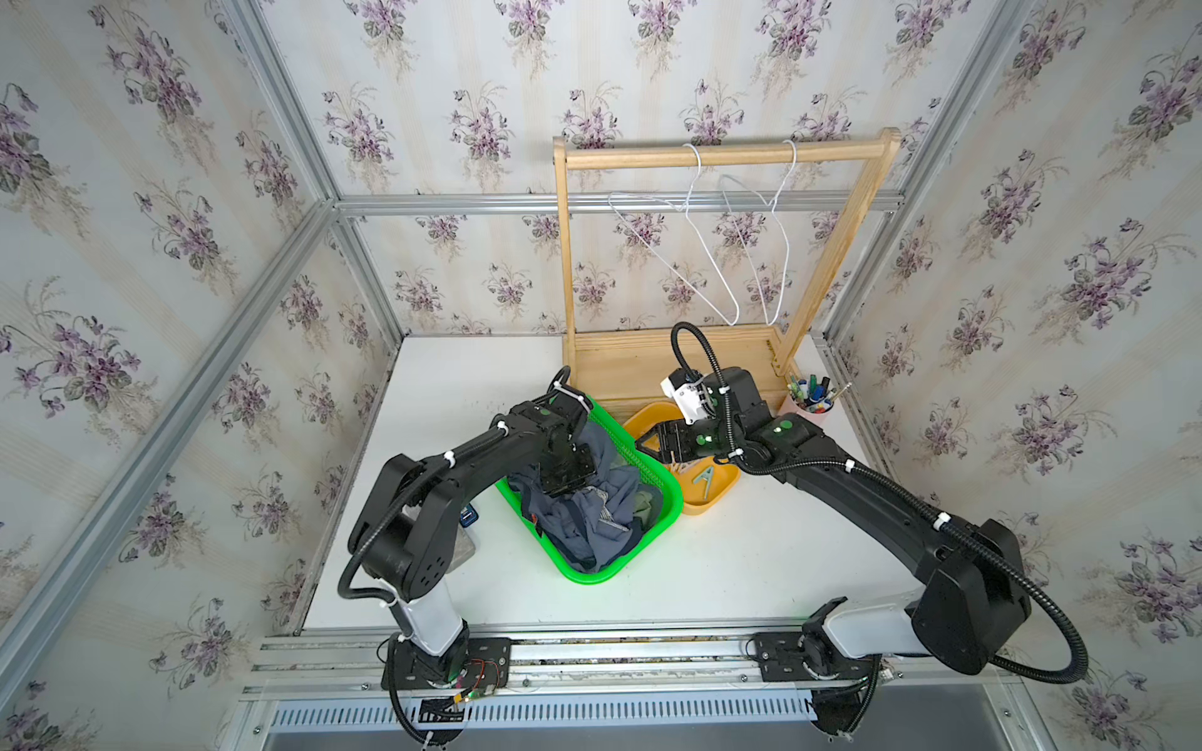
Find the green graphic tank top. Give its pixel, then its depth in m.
(649, 498), 0.880 m
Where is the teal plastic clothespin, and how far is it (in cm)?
(706, 475), 95.4 cm
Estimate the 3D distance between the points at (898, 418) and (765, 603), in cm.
53.7
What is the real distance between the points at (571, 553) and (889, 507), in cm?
51.3
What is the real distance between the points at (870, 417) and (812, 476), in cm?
73.0
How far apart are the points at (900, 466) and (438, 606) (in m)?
0.999
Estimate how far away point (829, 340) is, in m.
1.272
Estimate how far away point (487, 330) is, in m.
1.257
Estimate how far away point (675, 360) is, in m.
0.712
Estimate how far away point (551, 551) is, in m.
0.776
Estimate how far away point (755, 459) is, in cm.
57.9
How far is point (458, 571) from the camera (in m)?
0.840
